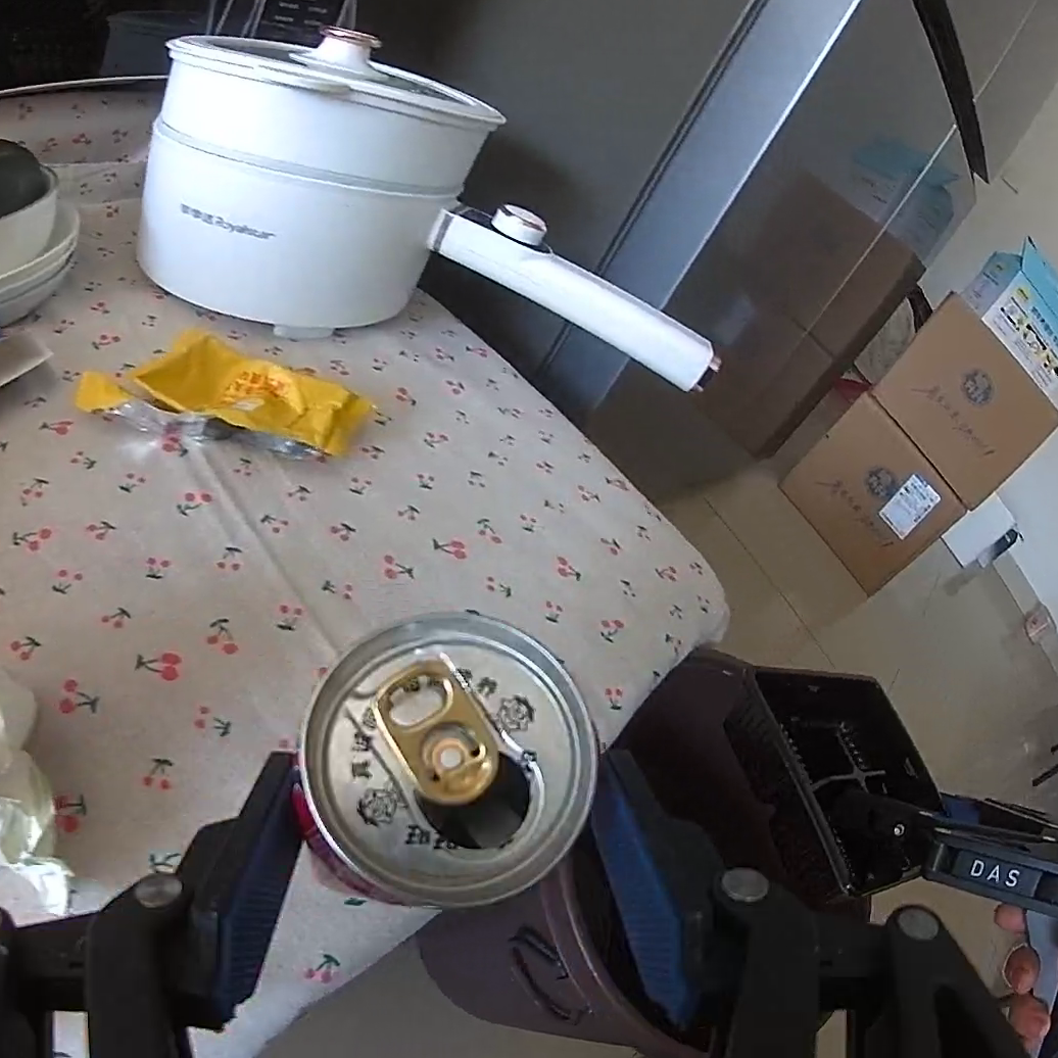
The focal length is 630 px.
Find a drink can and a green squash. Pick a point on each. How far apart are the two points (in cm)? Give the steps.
Drink can: pixel (449, 752), depth ≈ 9.8 cm
Green squash: pixel (1, 176), depth ≈ 23.2 cm
Offset in the image plane ≈ 38.4 cm
Depth offset = 23.2 − 9.8 = 13.4 cm
Straight-line distance = √(offset in the image plane² + depth offset²) = √(38.4² + 13.4²) = 40.7 cm
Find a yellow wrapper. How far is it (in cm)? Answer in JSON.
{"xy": [205, 378], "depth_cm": 30.5}
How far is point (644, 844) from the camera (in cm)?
8.8
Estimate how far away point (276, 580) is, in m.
0.265
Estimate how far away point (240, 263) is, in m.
0.324
